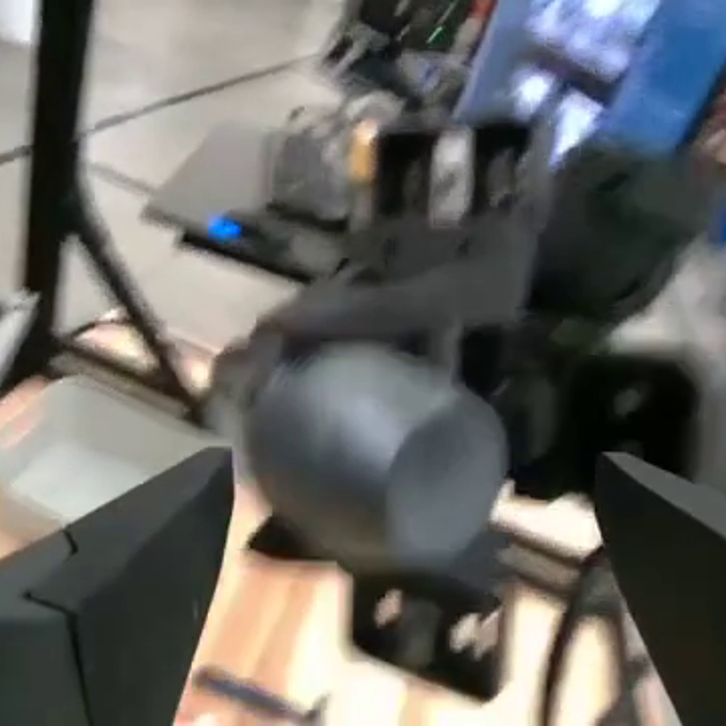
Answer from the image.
Please find the distance between the container seen at (374, 474) and the gripper's fingertips. Tell me briefly.
=> Around 0.9cm to the container seen at (374, 474).
